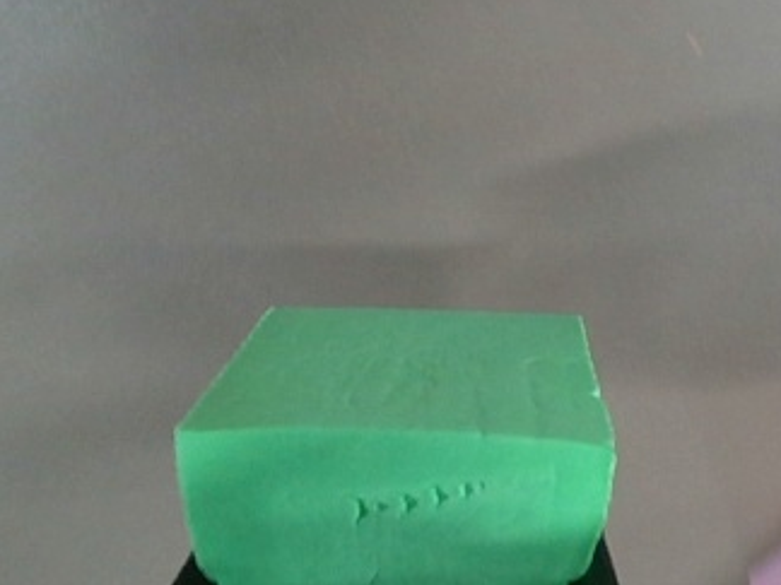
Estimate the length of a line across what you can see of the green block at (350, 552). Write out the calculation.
Actual size ≈ 5.6 cm
Edge pixels: (196, 552), (589, 552)
Size in the image = 589 - 196 = 393 px
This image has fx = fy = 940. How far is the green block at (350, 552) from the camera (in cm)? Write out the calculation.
Distance from the camera = focal length · actual size / size in the image = 940 · 5.6 / 393 = 13.4 cm
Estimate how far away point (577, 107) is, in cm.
22.8
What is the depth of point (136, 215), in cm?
24.9
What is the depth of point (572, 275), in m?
0.247
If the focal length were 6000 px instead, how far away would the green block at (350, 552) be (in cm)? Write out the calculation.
Distance from the camera = focal length · actual size / size in the image = 6000 · 5.6 / 393 = 85.5 cm
